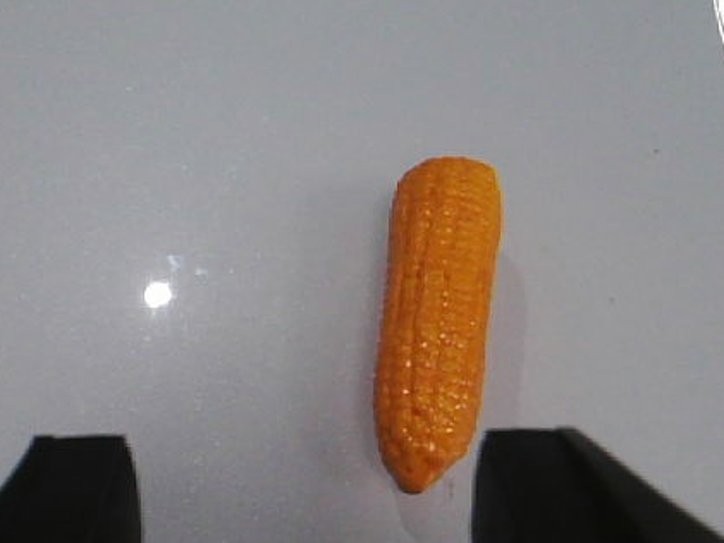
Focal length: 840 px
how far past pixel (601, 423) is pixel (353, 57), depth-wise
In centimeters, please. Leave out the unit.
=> 10.1
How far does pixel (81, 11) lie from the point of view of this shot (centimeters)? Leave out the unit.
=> 44.8
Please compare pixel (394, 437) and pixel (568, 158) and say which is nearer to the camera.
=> pixel (394, 437)
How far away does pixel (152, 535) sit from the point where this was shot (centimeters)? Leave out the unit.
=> 30.4
